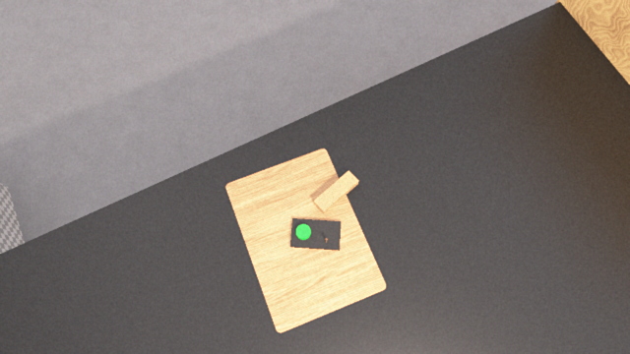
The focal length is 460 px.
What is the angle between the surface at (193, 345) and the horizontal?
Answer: 0 degrees
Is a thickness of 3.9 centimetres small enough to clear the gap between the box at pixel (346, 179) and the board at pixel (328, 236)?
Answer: nope
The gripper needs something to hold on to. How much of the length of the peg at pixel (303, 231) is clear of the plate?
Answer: 1.4 centimetres
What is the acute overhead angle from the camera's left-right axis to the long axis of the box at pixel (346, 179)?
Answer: 42 degrees
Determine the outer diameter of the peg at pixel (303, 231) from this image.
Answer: 3.7 centimetres
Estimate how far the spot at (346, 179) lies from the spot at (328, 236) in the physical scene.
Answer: 15.6 centimetres
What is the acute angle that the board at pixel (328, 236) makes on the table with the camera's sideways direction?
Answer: 4 degrees
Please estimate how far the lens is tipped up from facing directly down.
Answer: 20 degrees
